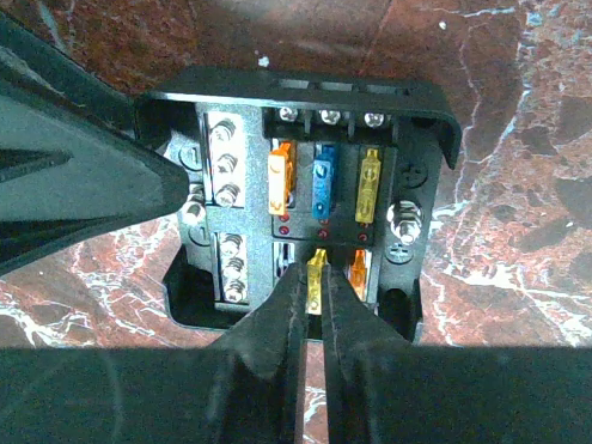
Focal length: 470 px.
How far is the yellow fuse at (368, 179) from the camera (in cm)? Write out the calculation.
Actual span ≈ 2.2 cm
Opposite edges: (364, 223), (372, 148)
Span in pixels = √((372 - 364)² + (223 - 148)²) = 75 px
Distance = focal length × actual span / span in pixels = 470 × 2.2 / 75 = 13.8 cm
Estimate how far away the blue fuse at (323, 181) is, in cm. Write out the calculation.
Actual span ≈ 2.1 cm
Opposite edges: (321, 219), (325, 146)
Span in pixels = √((325 - 321)² + (219 - 146)²) = 73 px
Distance = focal length × actual span / span in pixels = 470 × 2.1 / 73 = 13.5 cm
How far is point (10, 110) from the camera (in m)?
0.088
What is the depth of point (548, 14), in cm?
13.1
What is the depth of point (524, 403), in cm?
3.1
